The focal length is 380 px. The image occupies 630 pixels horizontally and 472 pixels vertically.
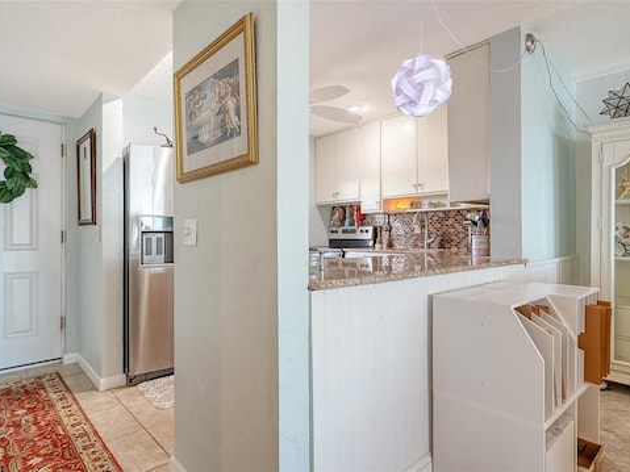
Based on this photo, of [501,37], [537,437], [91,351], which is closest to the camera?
[537,437]

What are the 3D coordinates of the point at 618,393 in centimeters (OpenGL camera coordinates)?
(206, -108, -267)

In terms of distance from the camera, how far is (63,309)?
327 cm

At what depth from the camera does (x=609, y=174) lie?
2.66 m

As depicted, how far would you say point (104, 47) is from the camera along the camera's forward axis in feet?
6.86

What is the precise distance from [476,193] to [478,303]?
1.21 m

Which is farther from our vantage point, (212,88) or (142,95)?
(142,95)

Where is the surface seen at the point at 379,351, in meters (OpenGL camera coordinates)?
(0.24, -0.44, -1.47)

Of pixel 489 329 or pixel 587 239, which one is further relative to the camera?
pixel 587 239

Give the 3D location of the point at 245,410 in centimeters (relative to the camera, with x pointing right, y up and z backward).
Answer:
(-24, -60, -130)

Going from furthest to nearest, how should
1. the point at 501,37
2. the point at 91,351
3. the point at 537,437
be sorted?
the point at 91,351 > the point at 501,37 > the point at 537,437

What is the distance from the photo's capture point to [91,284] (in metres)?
2.97

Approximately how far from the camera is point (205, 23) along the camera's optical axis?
4.93 ft

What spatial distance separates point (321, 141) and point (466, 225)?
82.8 inches

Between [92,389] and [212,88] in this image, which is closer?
[212,88]

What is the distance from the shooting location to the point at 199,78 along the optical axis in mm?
1523

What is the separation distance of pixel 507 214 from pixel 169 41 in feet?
7.10

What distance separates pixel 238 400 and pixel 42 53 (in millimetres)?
2227

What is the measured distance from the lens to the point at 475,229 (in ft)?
11.9

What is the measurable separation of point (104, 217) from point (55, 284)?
105 centimetres

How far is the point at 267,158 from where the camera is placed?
1.19 meters

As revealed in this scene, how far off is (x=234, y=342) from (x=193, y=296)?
0.35 metres

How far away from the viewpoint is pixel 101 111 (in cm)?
277
